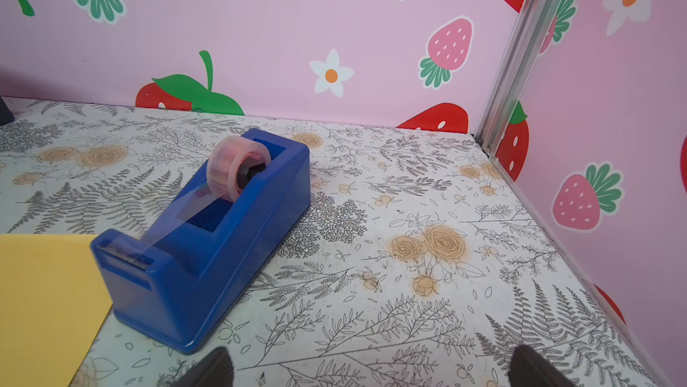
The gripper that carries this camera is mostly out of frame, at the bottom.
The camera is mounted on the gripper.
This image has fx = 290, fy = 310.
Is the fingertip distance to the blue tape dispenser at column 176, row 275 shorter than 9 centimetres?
No.
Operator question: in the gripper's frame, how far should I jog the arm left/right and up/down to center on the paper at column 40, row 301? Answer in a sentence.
Move 22.2 centimetres left and 5.3 centimetres down.
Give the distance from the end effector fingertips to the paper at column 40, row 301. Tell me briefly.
Looks like 24.1 centimetres.
